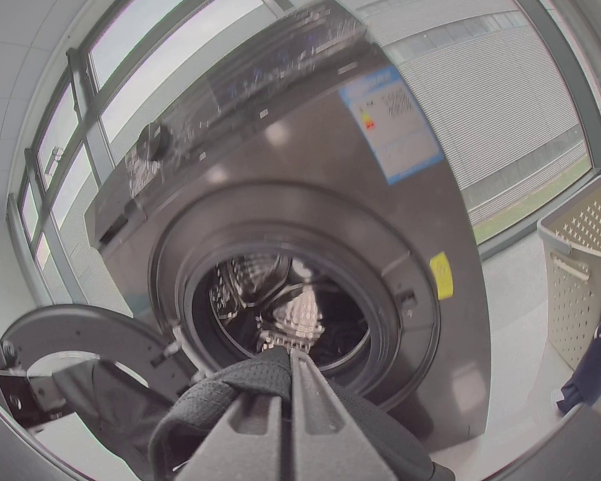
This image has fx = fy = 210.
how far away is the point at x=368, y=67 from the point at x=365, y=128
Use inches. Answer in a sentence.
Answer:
In the real scene, the point at x=365, y=128 and the point at x=368, y=67 are separated by 2.7 in, point to point.
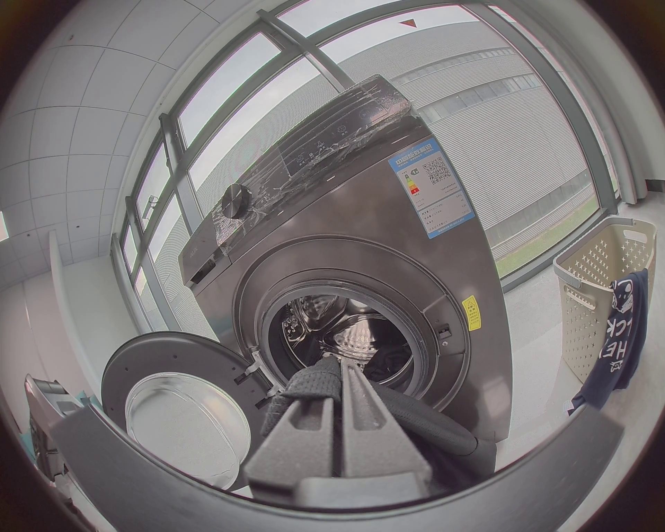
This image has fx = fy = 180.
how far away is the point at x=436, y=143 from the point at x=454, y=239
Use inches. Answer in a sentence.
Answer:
In the real scene, the point at x=454, y=239 and the point at x=436, y=143 are separated by 4.8 in, point to point.
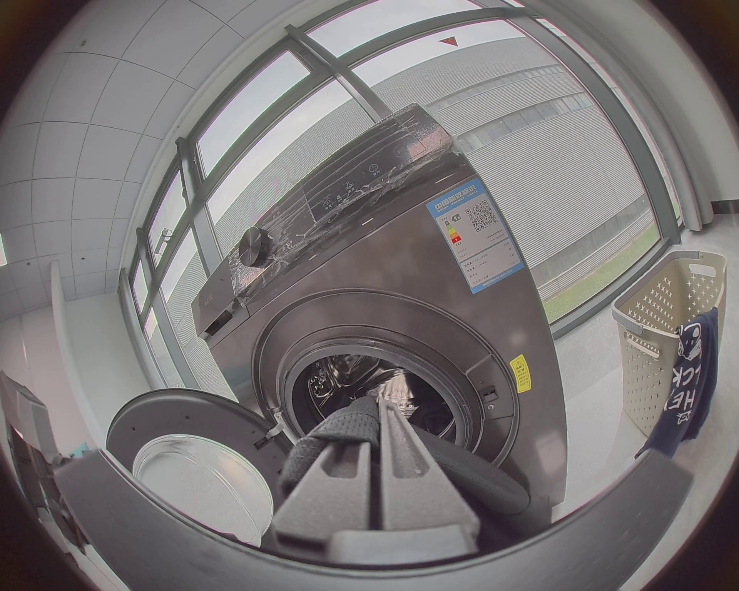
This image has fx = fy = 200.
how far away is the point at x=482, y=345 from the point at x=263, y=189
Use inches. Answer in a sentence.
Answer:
In the real scene, the point at x=263, y=189 and the point at x=482, y=345 are separated by 59.4 in, point to point.
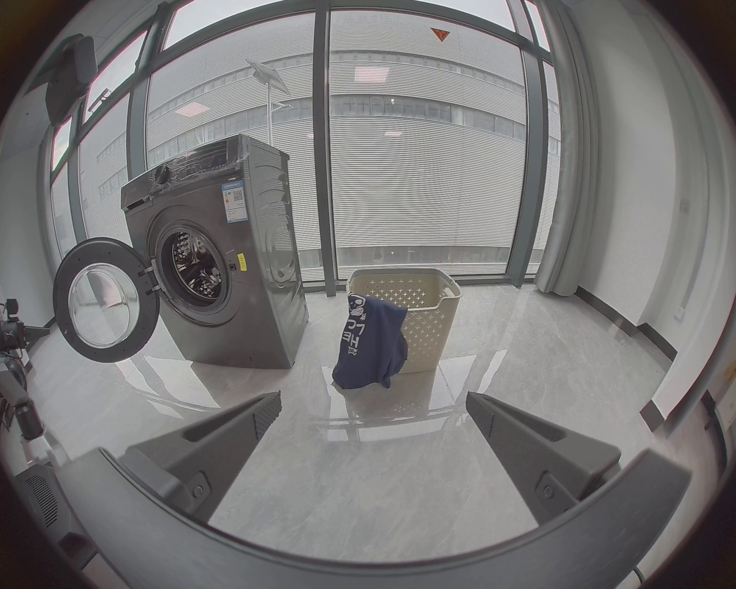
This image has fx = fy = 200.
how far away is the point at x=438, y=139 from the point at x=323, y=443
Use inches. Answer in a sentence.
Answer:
In the real scene, the point at x=323, y=443 and the point at x=438, y=139 are separated by 64.1 in, point to point.
